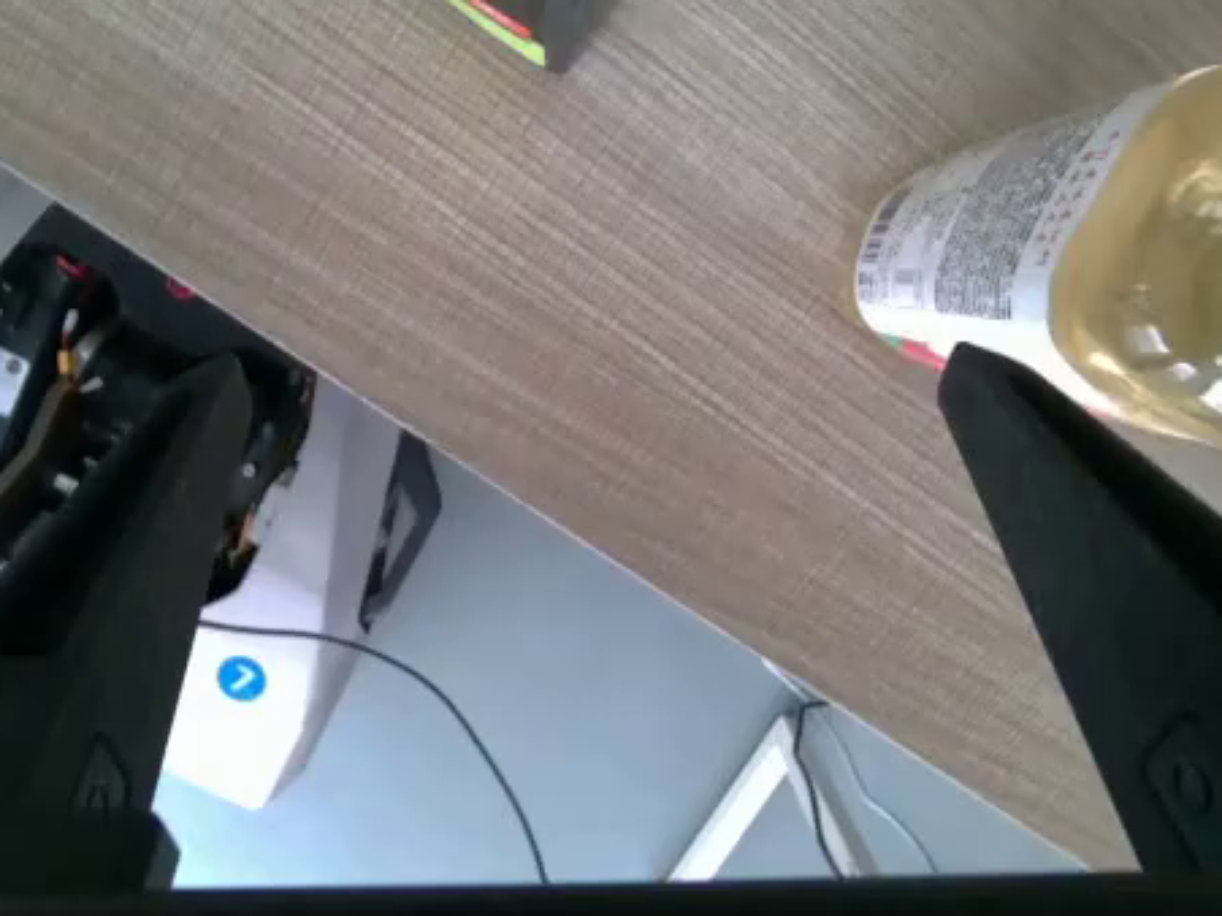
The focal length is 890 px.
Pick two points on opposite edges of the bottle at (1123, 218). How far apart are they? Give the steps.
True span ≈ 5.8 cm
Opposite edges: (1123, 101), (1123, 418)
Span in the image = 418 - 101 = 317 px
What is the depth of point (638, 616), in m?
1.138
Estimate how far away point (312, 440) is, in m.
0.869
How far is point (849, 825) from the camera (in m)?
1.058
